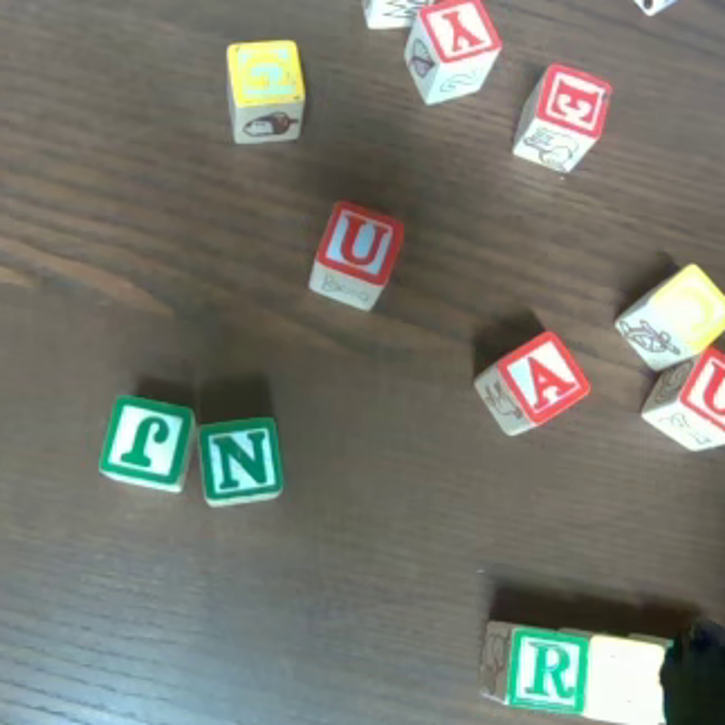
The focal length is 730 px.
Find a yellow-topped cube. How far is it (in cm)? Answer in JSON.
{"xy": [263, 79], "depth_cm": 30.6}
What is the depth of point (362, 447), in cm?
31.0
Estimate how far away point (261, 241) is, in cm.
32.4
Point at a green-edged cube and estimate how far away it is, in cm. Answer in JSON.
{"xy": [533, 658], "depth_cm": 26.9}
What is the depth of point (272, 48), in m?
0.308
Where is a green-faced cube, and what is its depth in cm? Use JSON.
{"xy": [149, 429], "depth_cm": 27.3}
